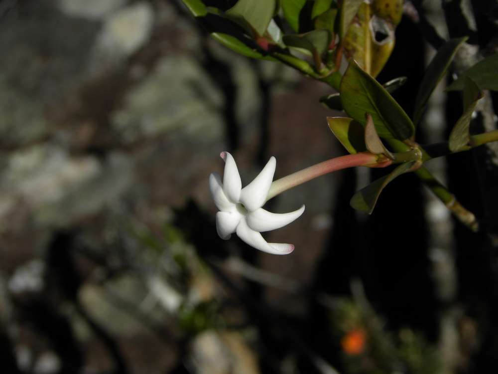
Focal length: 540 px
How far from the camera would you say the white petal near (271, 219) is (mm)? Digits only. 114
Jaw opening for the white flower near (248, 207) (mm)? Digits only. 25
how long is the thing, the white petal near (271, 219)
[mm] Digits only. 12
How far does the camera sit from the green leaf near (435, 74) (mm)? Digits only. 122
